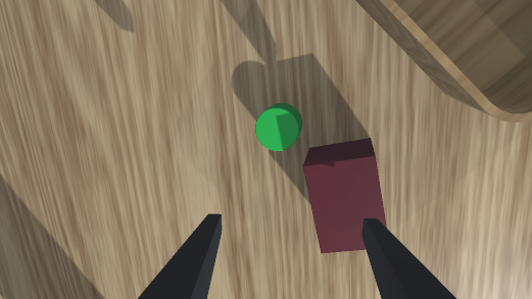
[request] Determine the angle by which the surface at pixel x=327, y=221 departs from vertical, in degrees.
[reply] 90°
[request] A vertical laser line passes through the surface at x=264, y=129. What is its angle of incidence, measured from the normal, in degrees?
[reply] 0°
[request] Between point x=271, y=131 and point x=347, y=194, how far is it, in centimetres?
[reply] 6 cm
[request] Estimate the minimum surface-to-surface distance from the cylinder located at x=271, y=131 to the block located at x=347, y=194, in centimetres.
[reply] 1 cm
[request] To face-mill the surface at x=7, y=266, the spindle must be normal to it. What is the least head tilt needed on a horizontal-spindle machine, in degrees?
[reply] 90°
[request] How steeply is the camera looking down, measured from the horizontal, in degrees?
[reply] 70°
